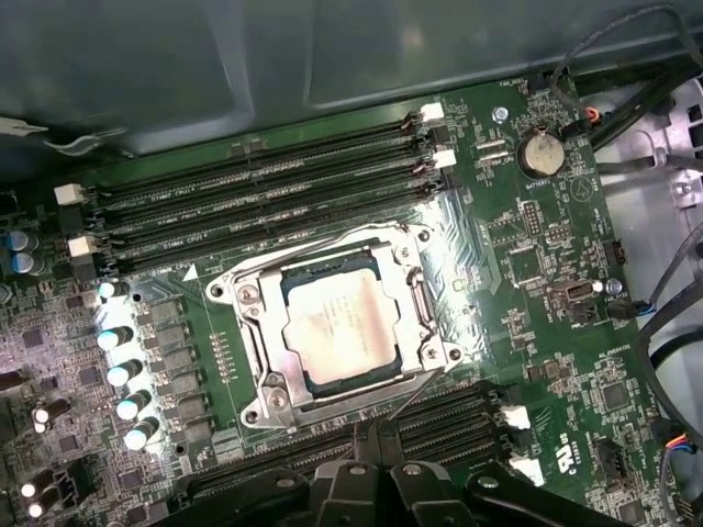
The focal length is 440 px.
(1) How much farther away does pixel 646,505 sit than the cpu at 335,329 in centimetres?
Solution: approx. 2.8 cm
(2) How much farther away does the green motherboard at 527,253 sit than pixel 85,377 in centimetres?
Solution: approx. 3.1 cm
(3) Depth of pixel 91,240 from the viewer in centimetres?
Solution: approx. 16.3 cm
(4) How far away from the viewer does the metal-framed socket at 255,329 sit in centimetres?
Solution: approx. 18.3 cm
